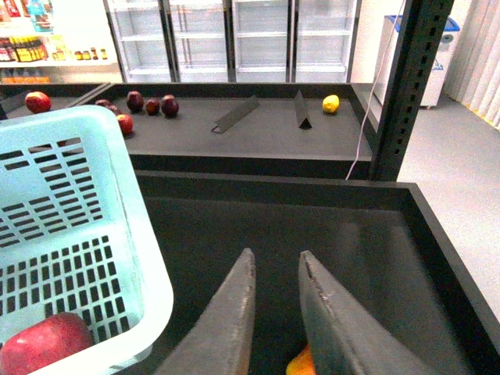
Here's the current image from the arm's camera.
By how much, and which way, is the basket at [80, 253] off to the side of the gripper in cm? Roughly is fine. Number only. Positive means left.
24
how far forward along the gripper's pointing direction is the basket at [80, 253] relative to the finger tips
Use cm. Roughly is fine. Number only.
25
